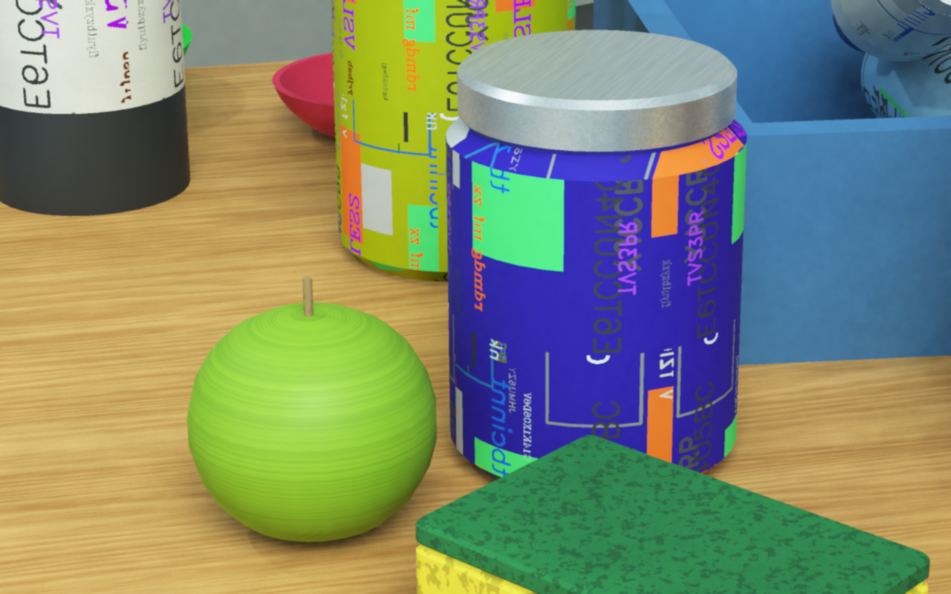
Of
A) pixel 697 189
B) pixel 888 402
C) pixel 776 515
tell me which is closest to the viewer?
pixel 776 515

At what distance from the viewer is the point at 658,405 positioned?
60.4 centimetres

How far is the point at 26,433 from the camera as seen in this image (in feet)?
2.175

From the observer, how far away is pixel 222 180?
0.883m

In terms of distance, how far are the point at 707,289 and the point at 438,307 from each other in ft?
0.558

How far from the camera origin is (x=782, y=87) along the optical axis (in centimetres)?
93.5

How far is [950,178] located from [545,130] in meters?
0.169

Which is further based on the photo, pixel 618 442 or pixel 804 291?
pixel 804 291

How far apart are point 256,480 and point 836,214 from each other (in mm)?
218

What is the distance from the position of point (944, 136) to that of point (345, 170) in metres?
0.211

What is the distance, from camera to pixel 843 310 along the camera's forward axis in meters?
0.703

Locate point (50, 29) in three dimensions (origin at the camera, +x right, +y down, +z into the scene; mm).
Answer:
(-154, -97, 818)

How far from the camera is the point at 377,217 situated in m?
0.771

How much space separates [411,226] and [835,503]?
20.8cm

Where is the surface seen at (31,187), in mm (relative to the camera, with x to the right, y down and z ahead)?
(-166, -41, 844)

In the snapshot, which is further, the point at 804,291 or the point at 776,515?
the point at 804,291

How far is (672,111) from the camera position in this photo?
0.579m

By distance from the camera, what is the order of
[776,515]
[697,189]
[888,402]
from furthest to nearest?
[888,402], [697,189], [776,515]

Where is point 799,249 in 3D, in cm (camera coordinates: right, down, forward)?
(10.0, -1.5, 69.4)

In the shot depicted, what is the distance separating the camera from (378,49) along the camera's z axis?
74.8 cm

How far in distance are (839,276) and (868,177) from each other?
0.108 feet

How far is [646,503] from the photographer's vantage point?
1.788ft
